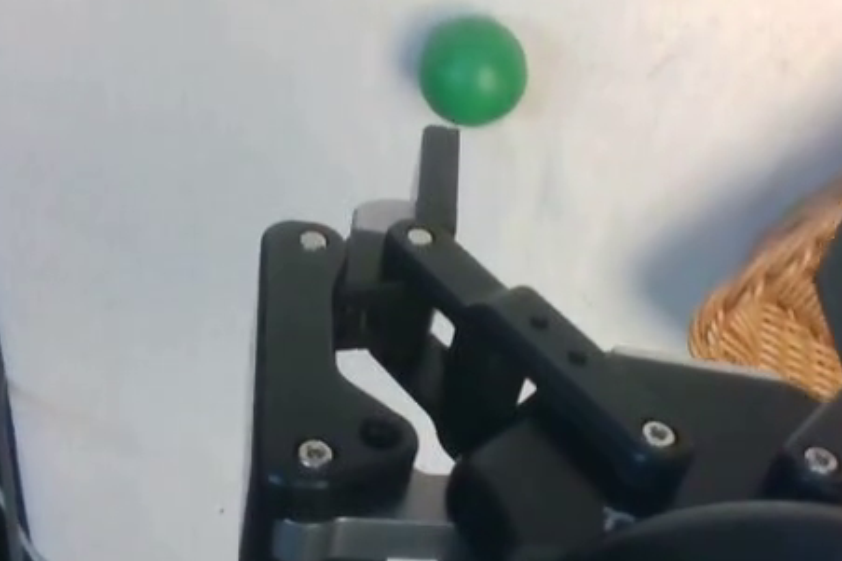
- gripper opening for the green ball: 4 centimetres.
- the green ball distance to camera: 45 centimetres.
